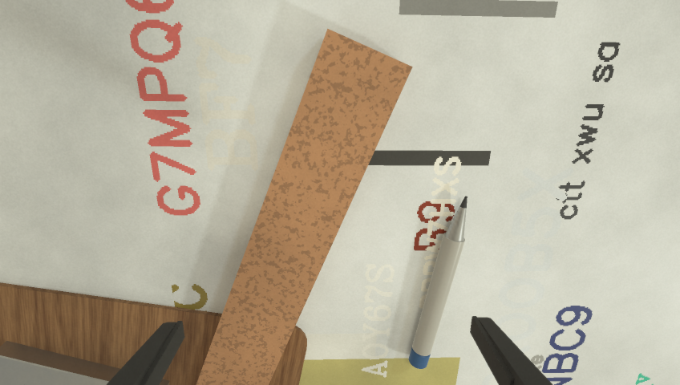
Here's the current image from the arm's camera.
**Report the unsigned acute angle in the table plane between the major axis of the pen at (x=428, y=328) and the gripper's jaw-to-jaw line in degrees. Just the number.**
81

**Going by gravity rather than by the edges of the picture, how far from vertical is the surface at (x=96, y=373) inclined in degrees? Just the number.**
0

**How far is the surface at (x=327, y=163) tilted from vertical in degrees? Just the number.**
90

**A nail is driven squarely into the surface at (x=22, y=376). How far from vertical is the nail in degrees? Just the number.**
0

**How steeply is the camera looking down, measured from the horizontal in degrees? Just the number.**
69

